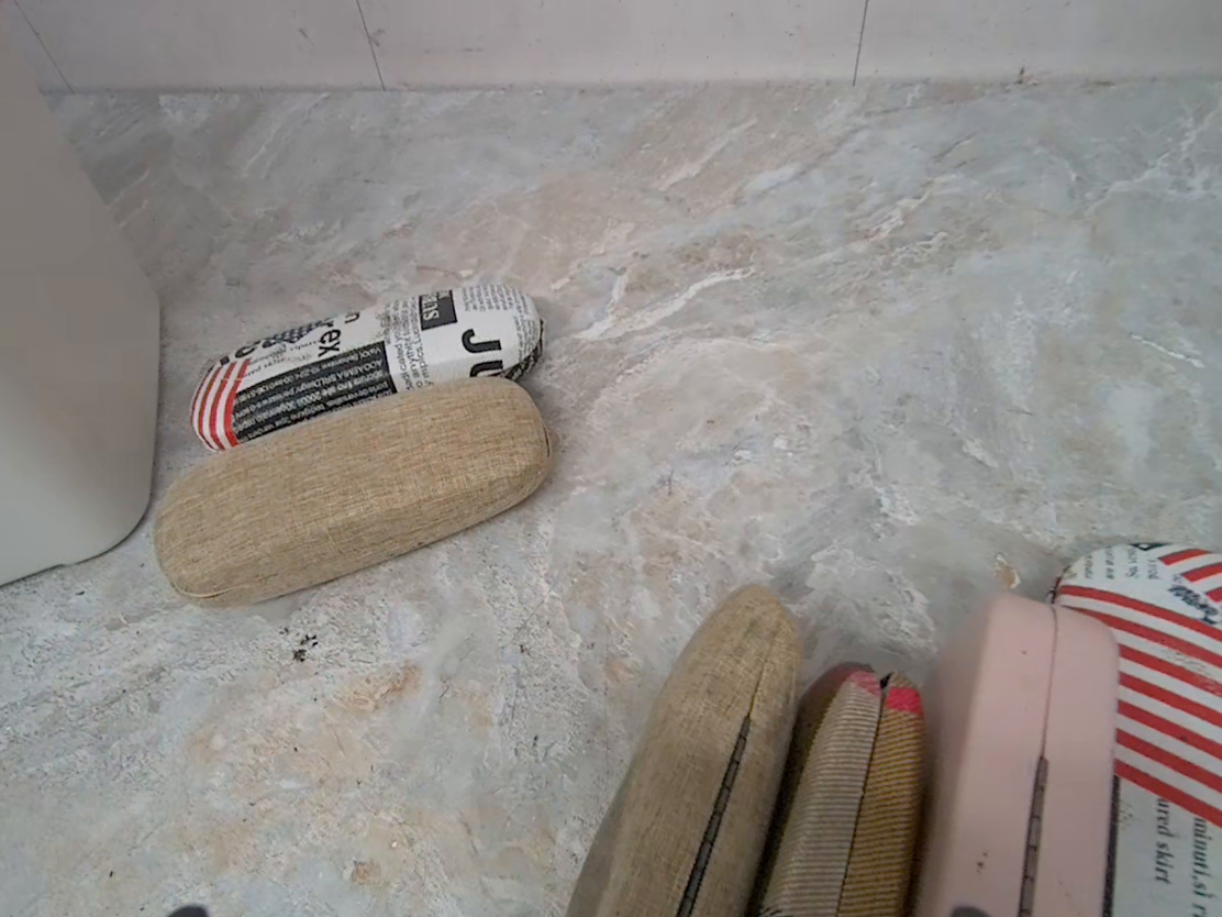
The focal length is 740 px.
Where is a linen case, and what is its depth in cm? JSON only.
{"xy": [663, 848], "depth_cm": 18.0}
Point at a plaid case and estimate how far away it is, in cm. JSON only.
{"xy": [822, 905], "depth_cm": 16.6}
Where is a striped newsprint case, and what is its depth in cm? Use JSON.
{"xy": [1199, 790], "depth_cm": 18.7}
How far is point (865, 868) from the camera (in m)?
0.171
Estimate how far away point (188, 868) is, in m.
0.257
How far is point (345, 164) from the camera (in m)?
0.485
